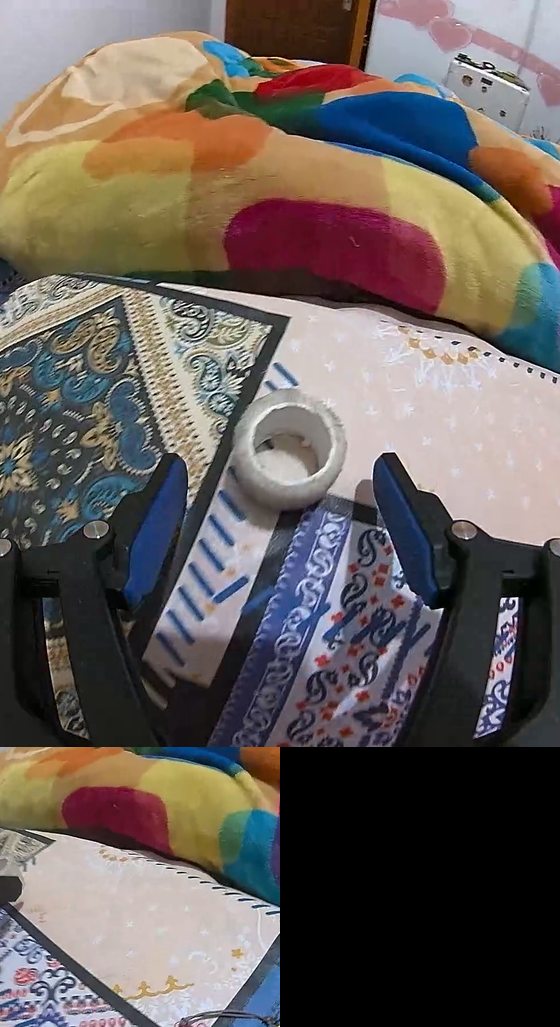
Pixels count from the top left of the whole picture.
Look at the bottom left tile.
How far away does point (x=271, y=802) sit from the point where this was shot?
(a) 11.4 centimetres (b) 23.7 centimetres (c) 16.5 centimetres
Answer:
(b)
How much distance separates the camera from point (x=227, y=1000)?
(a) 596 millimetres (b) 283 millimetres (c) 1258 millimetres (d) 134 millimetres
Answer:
(d)
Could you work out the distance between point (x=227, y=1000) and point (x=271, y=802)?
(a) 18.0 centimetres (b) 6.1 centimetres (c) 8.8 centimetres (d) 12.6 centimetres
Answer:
(a)
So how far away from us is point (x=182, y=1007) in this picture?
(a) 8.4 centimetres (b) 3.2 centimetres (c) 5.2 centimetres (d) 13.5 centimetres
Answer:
(d)
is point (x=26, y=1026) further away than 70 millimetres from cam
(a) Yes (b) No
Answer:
(a)
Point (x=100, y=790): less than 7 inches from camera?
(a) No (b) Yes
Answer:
(a)
